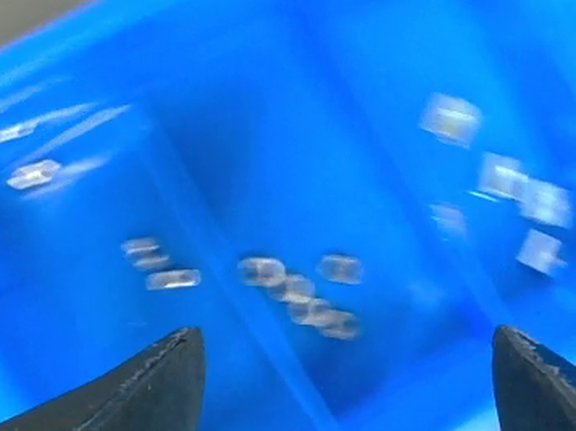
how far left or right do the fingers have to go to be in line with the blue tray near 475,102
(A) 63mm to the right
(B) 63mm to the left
(A) 63mm to the right
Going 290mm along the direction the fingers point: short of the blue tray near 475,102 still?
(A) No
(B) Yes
(A) No
